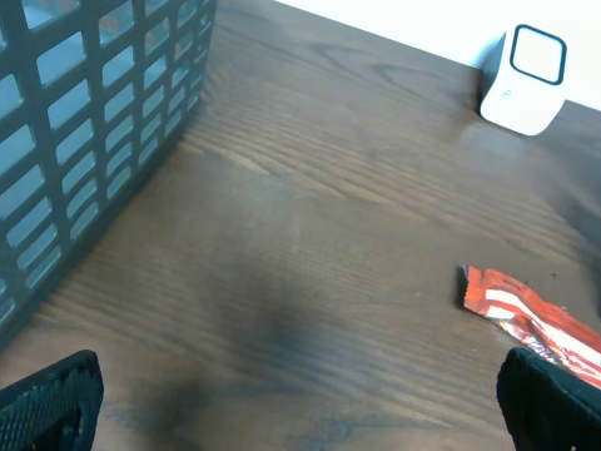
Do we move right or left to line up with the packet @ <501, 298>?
Right
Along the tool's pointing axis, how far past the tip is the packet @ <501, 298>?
19.6 cm
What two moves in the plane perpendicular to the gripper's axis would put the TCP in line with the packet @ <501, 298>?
15.9 cm right, then 12.3 cm down
